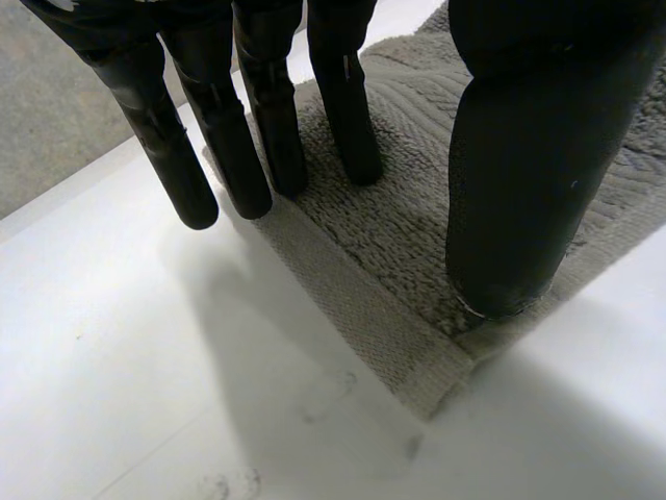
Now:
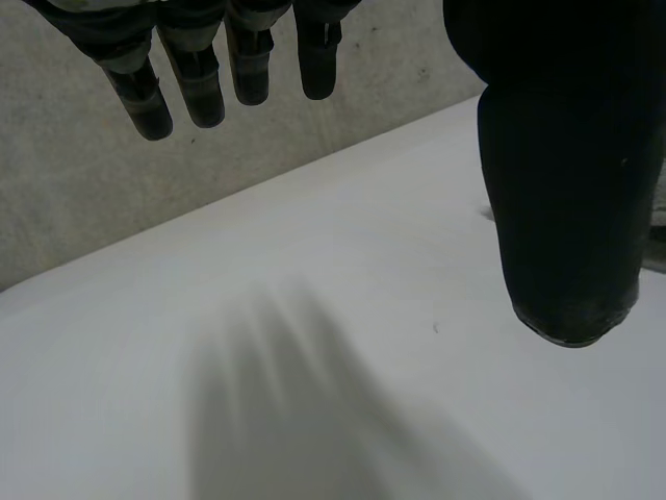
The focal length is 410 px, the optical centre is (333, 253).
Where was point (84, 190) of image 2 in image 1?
[4, 122]
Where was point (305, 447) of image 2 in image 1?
[340, 313]
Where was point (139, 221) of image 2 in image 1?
[83, 152]
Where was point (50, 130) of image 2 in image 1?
out of view
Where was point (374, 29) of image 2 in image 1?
out of view
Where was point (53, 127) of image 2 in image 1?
out of view
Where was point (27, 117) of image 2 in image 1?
out of view
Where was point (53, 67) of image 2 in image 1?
out of view
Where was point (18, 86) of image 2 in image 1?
out of view
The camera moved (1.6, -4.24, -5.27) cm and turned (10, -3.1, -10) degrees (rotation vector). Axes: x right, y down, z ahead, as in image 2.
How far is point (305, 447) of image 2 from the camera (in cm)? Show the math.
In image 1: (340, 313)
Lens distortion: small
With the camera's turn undone = (340, 313) rotated by (-10, 3.1, 10) degrees = (346, 391)
Parallax in y = 391 - 447 = -56 px
Pixels from centre = 391 - 253 = 138 px
Depth = (focal length * move down - pixels from centre * move ahead) / parallax = (410 * (-4.24) - 138 * (-5.27)) / (-56) = (-1738.4 - (-727.26)) / (-56) = -1011.14 / (-56) = 18.1 cm
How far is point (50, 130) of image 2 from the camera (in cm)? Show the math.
In image 1: out of view, so can't triangulate
Depth: about 55.9 cm
